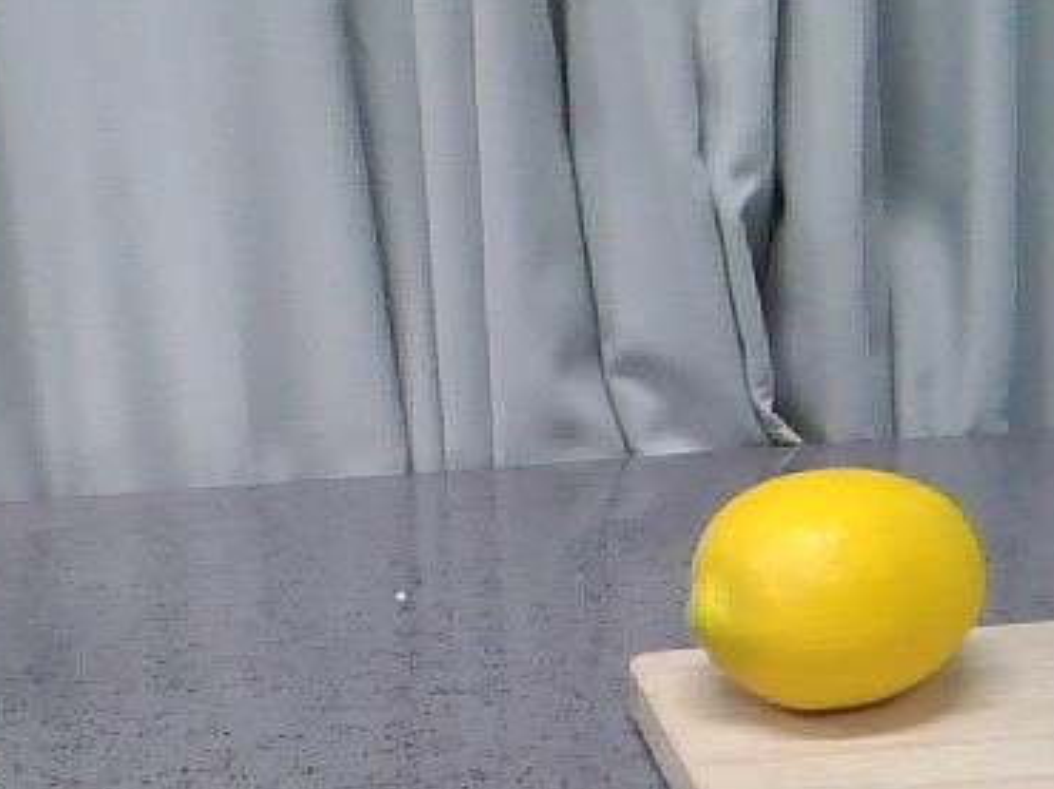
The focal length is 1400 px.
**Question:** Is the width of the yellow lemon under 4 centimeters? Answer yes or no.
**Answer:** no

**Question:** For the yellow lemon to end up horizontally centred in the image, which way sideways does it need to move?
**Answer:** left

